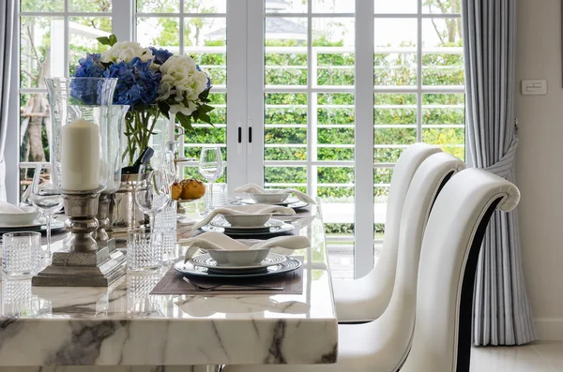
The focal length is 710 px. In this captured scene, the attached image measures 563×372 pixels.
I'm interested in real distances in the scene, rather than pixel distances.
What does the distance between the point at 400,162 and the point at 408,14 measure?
1.66 metres

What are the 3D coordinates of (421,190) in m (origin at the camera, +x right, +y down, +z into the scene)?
(0.40, 0.01, 2.01)

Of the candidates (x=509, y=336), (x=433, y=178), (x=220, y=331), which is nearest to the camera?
(x=220, y=331)

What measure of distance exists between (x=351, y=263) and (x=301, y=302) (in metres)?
2.90

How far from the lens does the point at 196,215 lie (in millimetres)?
2607

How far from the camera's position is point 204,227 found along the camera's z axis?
7.07 feet

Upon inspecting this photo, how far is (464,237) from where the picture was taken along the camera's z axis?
1.42 meters

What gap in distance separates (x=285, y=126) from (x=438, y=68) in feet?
3.05

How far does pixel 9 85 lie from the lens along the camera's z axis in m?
3.98

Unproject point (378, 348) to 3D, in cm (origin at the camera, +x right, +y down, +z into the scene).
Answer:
(26, 43, 188)

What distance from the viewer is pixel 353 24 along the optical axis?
404 centimetres

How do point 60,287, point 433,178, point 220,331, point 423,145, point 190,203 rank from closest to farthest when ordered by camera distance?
point 220,331 < point 60,287 < point 433,178 < point 423,145 < point 190,203

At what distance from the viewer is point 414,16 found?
4023mm

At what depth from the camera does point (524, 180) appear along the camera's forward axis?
4.01 metres

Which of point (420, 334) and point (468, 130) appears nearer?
point (420, 334)

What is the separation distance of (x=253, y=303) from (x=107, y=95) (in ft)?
1.88

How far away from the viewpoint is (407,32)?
4.04 m

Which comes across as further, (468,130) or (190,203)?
(468,130)

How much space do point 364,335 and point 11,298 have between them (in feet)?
3.60

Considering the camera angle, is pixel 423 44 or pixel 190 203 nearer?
pixel 190 203

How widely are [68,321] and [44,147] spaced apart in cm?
325

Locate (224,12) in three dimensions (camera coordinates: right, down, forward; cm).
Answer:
(-32, -99, 405)

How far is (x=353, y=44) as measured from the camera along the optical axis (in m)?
4.05
